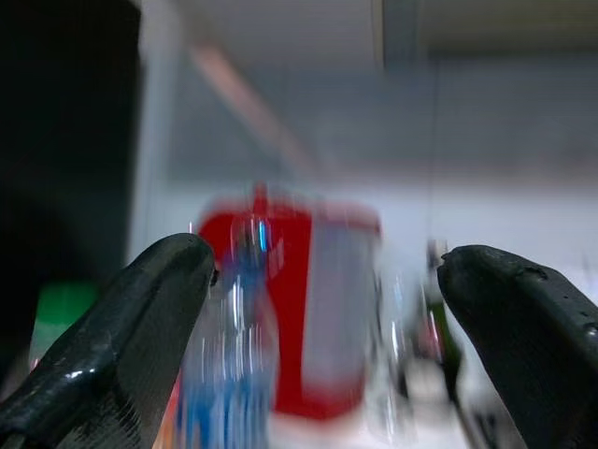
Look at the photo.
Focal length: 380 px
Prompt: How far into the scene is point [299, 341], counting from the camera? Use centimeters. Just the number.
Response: 46.5

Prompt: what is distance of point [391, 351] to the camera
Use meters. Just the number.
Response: 0.533

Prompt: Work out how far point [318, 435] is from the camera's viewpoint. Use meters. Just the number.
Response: 0.425

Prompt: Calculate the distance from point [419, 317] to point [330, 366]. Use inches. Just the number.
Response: 6.5

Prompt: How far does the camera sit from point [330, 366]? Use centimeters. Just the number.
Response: 45.3

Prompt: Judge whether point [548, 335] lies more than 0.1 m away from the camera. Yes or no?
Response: No

